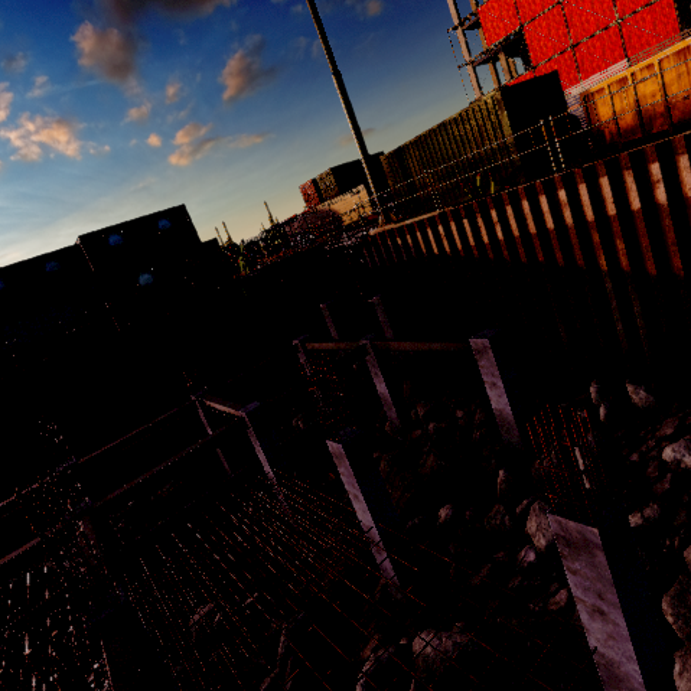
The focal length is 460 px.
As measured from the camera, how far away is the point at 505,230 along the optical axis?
12985 millimetres

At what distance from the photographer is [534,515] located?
1059 cm

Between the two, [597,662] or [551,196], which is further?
[551,196]

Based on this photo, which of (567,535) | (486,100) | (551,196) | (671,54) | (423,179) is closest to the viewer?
(567,535)

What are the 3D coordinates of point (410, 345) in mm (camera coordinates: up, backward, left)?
(41, -14861, -2089)

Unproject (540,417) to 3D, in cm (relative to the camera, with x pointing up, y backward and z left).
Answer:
(-200, -1339, -553)

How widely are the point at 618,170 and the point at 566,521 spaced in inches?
329

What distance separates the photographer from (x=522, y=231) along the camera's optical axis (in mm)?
12612

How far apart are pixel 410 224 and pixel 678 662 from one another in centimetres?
1249

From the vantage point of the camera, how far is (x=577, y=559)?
570cm

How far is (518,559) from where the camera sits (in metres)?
10.4

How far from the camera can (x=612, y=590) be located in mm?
5509

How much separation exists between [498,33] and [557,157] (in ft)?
142

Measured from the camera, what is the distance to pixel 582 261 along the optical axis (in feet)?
38.4

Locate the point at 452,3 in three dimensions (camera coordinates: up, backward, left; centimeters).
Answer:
(3827, -5032, -1199)

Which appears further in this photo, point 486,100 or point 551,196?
point 486,100

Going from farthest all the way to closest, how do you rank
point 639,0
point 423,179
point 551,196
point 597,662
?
point 639,0
point 423,179
point 551,196
point 597,662

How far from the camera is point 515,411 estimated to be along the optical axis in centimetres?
1254

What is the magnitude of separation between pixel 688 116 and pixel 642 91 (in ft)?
4.38

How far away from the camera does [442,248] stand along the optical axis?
49.4 feet

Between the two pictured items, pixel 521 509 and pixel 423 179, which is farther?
pixel 423 179

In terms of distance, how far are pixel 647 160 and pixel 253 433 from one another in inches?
467

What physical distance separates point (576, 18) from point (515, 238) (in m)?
41.9
